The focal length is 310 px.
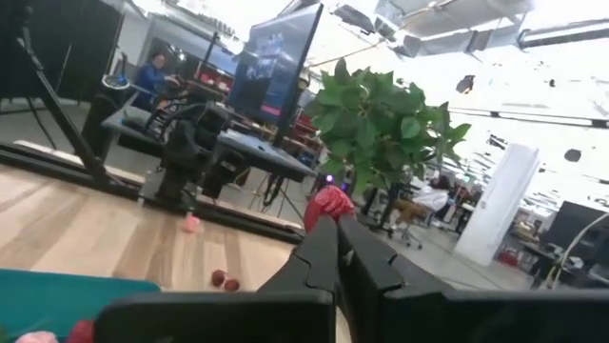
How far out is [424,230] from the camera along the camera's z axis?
526.6cm

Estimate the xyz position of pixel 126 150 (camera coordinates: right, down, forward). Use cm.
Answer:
(-58.2, -7.3, 99.5)

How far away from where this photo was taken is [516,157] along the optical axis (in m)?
4.53

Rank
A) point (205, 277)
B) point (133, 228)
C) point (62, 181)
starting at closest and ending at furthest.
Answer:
point (205, 277) < point (133, 228) < point (62, 181)

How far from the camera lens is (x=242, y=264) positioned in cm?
61.4

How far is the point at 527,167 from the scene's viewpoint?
4.42m

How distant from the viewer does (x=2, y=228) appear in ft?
1.41

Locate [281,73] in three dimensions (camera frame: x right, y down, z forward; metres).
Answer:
(-0.088, -0.358, 1.119)

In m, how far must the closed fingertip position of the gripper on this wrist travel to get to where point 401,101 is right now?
0.34

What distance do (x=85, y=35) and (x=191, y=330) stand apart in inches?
169.67

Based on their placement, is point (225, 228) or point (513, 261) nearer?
point (225, 228)

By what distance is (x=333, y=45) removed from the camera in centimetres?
459.0

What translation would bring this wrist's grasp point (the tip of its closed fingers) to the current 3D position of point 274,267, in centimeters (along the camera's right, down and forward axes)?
(-7.6, 18.2, 54.7)

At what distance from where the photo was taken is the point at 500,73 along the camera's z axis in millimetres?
4245

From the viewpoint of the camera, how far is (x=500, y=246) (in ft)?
15.51

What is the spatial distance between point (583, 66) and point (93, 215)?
487.1cm

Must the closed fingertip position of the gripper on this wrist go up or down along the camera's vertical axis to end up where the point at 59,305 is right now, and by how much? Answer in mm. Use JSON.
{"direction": "down", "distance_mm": 112}

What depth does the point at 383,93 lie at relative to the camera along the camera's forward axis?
0.41 meters

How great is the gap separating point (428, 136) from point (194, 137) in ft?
1.26

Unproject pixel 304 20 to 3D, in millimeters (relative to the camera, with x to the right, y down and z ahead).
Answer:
(-5, -536, 1083)

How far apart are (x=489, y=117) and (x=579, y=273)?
9.272ft

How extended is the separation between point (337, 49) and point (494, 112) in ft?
8.57

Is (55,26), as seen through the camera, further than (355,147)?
Yes

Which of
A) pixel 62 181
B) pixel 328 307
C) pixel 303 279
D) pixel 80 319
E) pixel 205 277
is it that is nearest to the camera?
pixel 328 307

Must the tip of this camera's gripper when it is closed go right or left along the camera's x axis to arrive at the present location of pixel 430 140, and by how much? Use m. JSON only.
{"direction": "right", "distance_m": 0.156}

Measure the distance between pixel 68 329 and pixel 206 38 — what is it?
14.831 feet
